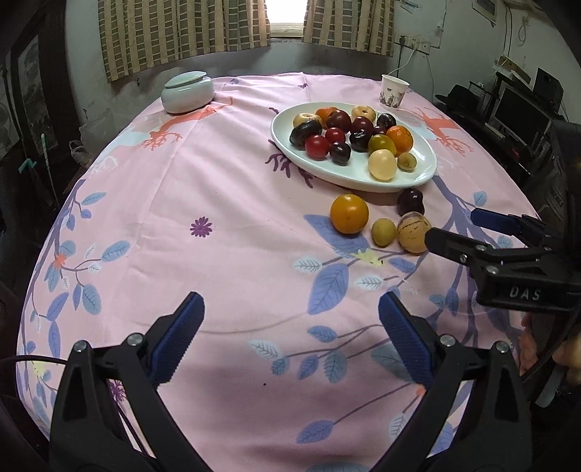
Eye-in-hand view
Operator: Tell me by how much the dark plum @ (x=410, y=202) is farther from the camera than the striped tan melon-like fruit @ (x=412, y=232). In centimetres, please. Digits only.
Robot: 3.4
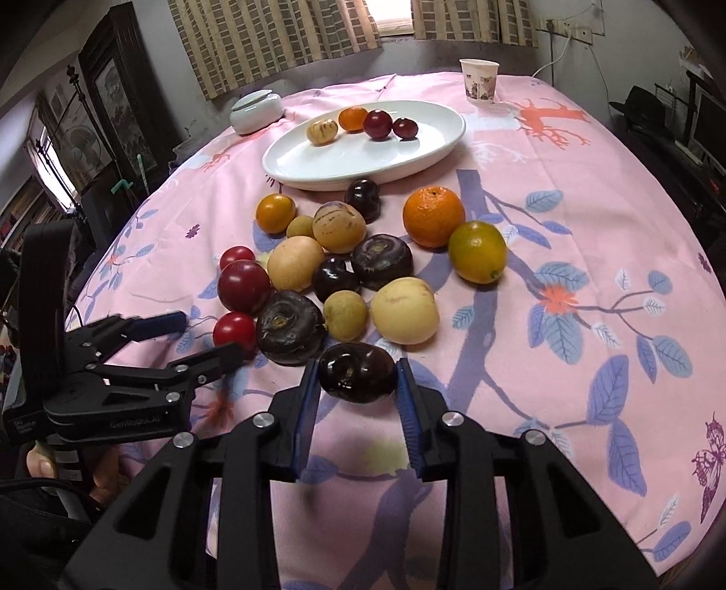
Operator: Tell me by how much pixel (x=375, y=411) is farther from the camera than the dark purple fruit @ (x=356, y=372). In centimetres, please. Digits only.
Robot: 3.1
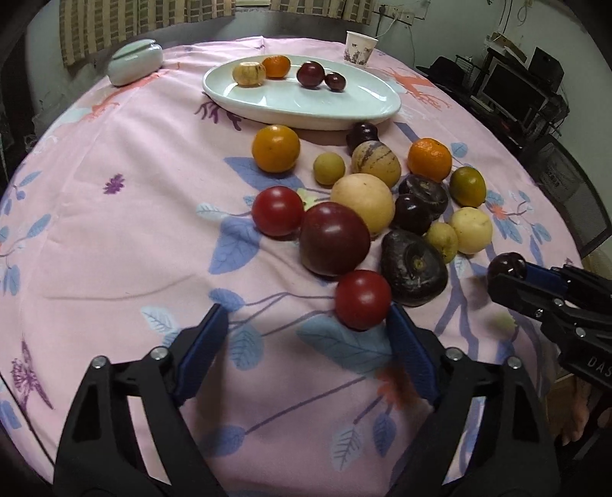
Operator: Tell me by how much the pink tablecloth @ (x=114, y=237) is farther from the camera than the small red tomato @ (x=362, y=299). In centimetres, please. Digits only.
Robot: 2.3
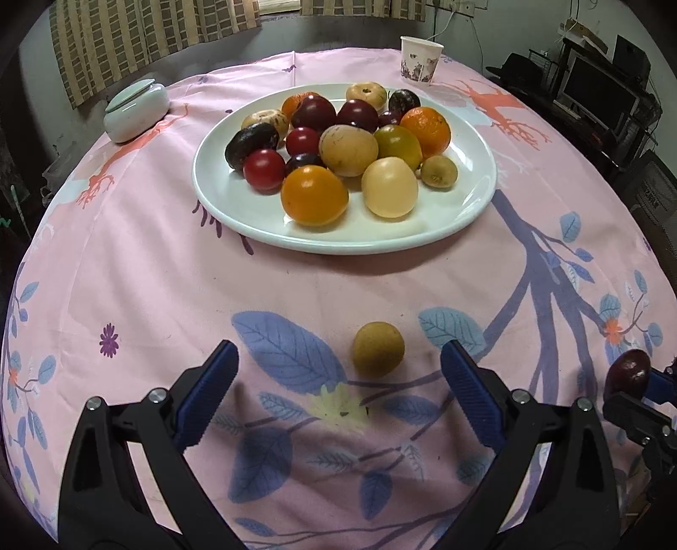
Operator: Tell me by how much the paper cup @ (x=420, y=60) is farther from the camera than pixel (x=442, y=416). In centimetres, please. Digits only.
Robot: 18.7
